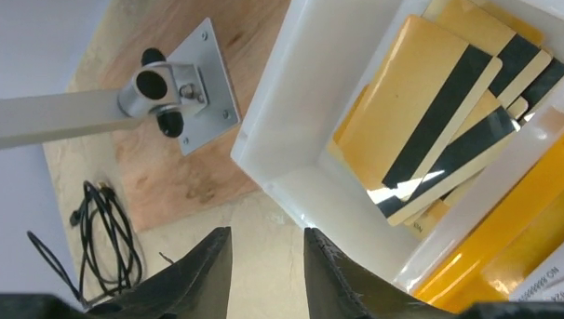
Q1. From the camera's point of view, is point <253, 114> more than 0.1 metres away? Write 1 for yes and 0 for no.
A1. 1

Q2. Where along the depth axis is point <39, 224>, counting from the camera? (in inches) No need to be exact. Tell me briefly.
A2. The distance between the lens and point <39, 224> is 32 inches.

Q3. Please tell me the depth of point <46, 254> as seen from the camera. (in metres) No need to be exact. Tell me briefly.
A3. In camera coordinates, point <46, 254> has a depth of 0.77 metres.

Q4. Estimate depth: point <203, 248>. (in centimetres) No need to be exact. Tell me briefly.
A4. Seen from the camera, point <203, 248> lies at a depth of 11 centimetres.

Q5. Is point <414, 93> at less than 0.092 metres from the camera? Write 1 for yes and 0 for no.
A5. 0

